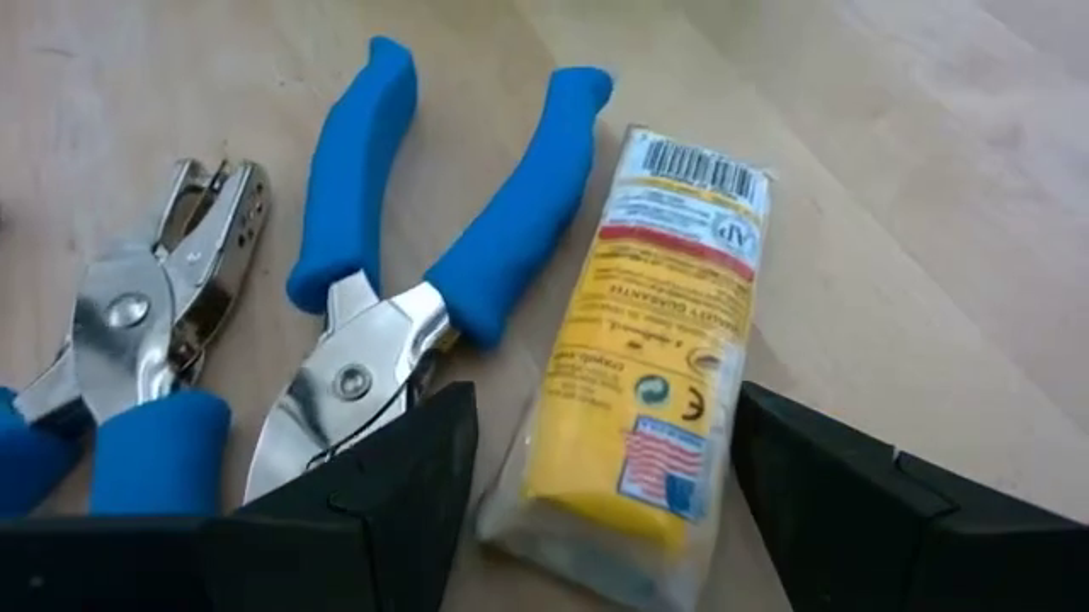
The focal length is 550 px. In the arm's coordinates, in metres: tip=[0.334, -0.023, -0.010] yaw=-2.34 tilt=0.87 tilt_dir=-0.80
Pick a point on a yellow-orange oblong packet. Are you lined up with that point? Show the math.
Yellow-orange oblong packet: at (642, 383)
Where the gripper would land if lowered straight down: (601, 404)
Offset right in the picture ≈ 0.002 m
Offset up in the picture ≈ -0.006 m, after correcting for the viewing angle (in raw pixels, the point is above the landing spot)
Picture right, in the arm's axes = (cos(yaw), sin(yaw)) = (cos(-2.34), sin(-2.34)) = (-0.696, -0.718)
Picture up, in the arm's axes = (-sin(yaw), cos(yaw)) = (0.718, -0.696)
Move = offset right · picture right + offset up · picture up = 0.002 · (-0.696, -0.718) + (-0.006) · (0.718, -0.696) = (-0.006, 0.003) m
Target = tip + move = (0.334, -0.023) + (-0.006, 0.003) = (0.328, -0.020) m
Length of the move = √((-0.006)² + 0.003²) = 0.007 m
Lined up (within 0.02 m)? 0.007 < 0.02, so yes
